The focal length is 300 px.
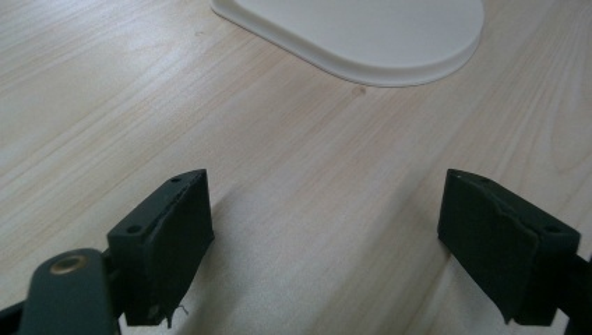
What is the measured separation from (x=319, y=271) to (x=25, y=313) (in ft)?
0.242

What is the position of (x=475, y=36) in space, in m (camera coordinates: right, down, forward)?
(0.086, -0.063, 0.144)

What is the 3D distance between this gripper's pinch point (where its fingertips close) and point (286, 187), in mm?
13

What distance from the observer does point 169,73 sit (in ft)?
0.464

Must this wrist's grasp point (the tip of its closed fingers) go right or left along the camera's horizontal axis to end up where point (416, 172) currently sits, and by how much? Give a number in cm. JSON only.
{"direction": "right", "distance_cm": 3.7}

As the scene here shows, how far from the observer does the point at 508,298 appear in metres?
0.066

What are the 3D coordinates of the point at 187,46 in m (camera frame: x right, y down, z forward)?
(-0.054, -0.060, 0.150)

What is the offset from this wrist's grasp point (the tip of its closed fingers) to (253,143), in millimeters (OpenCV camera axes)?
(-27, -18, 10)

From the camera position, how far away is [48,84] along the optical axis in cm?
13.8

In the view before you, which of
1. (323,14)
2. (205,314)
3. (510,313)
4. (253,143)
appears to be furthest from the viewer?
(323,14)

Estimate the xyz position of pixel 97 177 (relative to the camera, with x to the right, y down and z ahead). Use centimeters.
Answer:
(-7.7, 0.4, 11.6)

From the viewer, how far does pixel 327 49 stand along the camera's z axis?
136 millimetres

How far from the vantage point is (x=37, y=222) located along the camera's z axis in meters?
0.108

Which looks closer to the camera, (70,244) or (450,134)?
(70,244)

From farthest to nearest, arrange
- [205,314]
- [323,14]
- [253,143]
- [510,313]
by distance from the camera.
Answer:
1. [323,14]
2. [253,143]
3. [205,314]
4. [510,313]

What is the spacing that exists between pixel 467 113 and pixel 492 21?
6.8 centimetres

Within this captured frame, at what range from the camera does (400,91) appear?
137 millimetres

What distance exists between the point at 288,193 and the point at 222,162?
0.029 metres

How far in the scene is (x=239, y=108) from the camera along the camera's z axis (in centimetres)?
13.2

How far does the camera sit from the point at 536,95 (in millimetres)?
136

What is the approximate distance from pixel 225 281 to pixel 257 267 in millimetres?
11

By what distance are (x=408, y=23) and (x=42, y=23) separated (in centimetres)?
18.8

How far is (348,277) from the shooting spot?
10.0cm

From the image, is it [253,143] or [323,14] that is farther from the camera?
[323,14]

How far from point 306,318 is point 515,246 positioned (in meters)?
0.061

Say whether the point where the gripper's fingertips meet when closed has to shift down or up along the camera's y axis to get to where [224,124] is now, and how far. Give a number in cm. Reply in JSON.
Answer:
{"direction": "up", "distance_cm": 2.6}

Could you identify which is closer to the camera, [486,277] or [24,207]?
[486,277]
